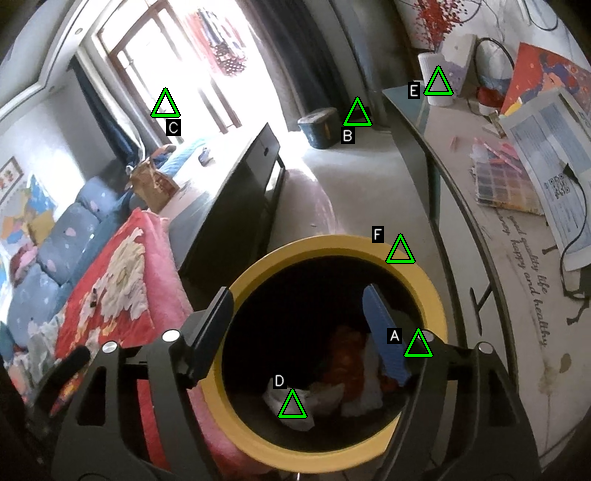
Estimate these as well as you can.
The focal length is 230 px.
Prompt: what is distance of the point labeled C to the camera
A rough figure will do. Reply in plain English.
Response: Roughly 2040 millimeters.

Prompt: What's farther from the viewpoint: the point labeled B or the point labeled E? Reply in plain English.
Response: Farther: the point labeled B

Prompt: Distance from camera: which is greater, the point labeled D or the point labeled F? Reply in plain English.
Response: The point labeled F sits farther back.

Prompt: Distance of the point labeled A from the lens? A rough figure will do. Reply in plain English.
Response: Depth: 65 millimeters.

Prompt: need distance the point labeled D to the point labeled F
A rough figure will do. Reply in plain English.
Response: Approximately 742 millimeters.

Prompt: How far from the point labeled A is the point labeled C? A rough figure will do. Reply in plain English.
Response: ~3012 millimeters

